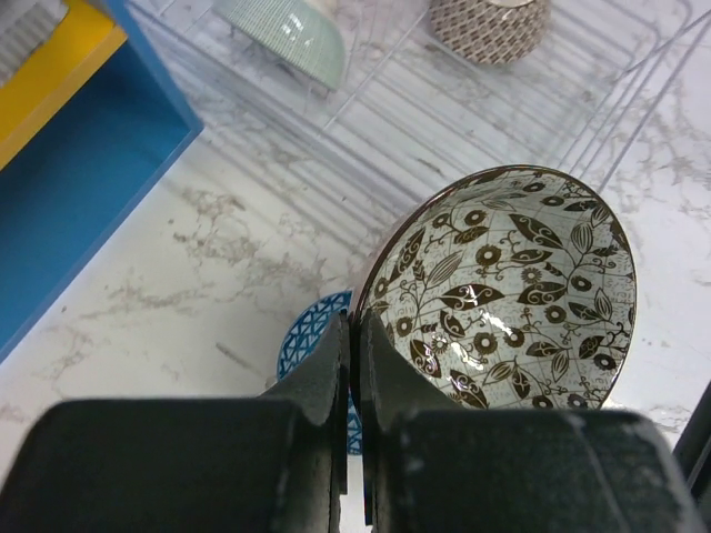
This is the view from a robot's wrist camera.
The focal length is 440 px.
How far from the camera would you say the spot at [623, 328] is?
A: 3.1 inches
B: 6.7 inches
B: 6.7 inches
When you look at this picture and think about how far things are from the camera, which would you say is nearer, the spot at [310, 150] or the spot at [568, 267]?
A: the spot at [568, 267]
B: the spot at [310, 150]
A: the spot at [568, 267]
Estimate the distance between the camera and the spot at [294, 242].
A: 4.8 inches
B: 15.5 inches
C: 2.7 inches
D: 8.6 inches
B: 15.5 inches
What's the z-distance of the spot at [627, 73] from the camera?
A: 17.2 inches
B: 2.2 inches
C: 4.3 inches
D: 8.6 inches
A: 17.2 inches
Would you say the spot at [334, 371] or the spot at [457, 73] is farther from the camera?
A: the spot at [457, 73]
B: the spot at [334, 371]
A: the spot at [457, 73]
